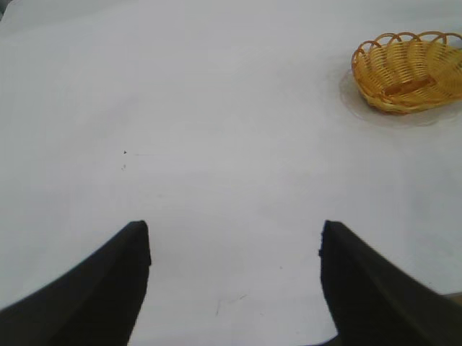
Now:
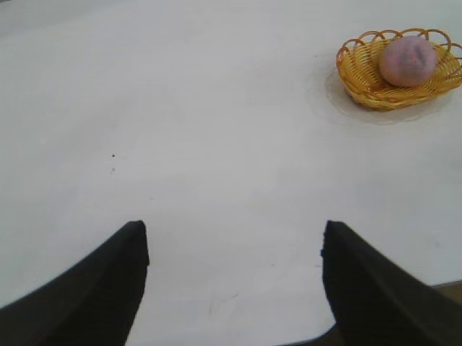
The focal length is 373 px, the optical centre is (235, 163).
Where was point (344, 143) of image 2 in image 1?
[357, 146]
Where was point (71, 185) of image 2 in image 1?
[82, 180]
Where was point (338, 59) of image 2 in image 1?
[353, 61]
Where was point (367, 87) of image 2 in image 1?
[382, 90]
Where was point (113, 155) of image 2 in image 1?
[125, 152]
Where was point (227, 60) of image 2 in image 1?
[240, 60]
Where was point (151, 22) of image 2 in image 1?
[165, 20]
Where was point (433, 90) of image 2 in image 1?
[450, 95]
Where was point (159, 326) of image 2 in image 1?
[165, 325]
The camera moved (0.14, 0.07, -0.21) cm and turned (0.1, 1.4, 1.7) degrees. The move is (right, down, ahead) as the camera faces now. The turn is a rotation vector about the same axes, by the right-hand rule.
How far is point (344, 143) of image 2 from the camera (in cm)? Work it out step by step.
Same point in image 1: (357, 146)
Lens distortion: small
Corrected for the turn = (357, 146) rotated by (-0.1, -1.4, -1.7) degrees = (346, 143)
Disparity in x = 346 − 344 = 2 px, too small to triangulate
Estimated depth ≈ 43.7 cm
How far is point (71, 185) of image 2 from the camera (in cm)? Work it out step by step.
Same point in image 1: (82, 180)
Lens distortion: small
Corrected for the turn = (82, 180) rotated by (-0.1, -1.4, -1.7) degrees = (72, 186)
Disparity in x = 72 − 71 = 1 px, too small to triangulate
Estimated depth ≈ 39.7 cm
